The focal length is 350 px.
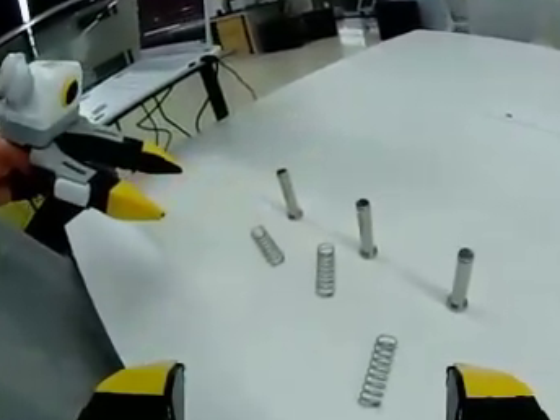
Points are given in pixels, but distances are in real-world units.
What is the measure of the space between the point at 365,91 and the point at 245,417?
0.58 m

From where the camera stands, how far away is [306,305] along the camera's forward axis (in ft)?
0.91

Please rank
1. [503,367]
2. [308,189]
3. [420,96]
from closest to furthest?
1. [503,367]
2. [308,189]
3. [420,96]

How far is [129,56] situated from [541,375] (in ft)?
20.23

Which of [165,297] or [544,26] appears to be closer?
[165,297]

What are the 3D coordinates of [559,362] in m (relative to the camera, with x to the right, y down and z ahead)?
(0.194, 0.107, 0.165)

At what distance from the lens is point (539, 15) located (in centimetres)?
82.5

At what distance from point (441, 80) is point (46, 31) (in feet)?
20.02

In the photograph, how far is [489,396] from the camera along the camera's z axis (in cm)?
7.4

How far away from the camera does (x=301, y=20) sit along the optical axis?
4.58 m

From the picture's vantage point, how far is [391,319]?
24.3 centimetres

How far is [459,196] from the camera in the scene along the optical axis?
328 millimetres

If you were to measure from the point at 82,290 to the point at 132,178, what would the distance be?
9.70 inches

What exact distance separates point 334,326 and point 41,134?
0.940 feet

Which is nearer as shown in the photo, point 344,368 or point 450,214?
point 344,368

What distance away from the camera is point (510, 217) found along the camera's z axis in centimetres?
28.5

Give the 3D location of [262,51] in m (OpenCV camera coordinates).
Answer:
(-0.285, -2.353, 4.737)

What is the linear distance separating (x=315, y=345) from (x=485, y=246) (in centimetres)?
17.5

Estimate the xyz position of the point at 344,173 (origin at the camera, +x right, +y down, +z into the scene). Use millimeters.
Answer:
(78, -45, 415)

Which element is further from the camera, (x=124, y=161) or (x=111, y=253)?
(x=111, y=253)

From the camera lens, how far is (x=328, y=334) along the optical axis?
0.25 metres

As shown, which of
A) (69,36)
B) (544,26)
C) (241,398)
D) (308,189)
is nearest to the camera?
(241,398)

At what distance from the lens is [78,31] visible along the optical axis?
444.9cm
